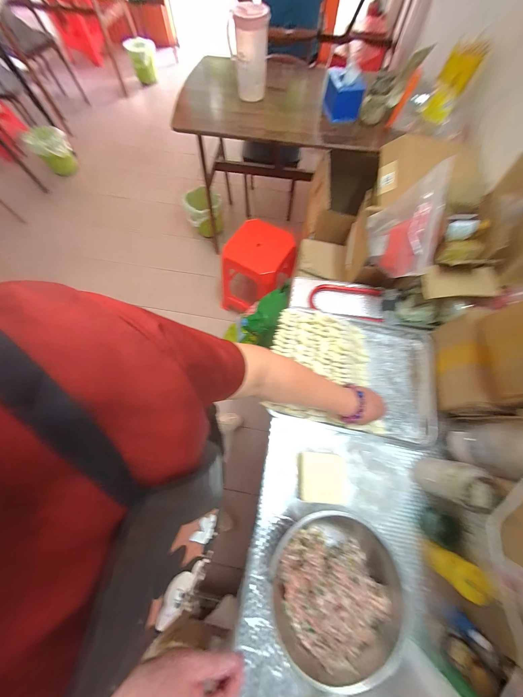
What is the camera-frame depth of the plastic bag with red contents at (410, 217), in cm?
55.7
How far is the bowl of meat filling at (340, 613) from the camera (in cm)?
42.0
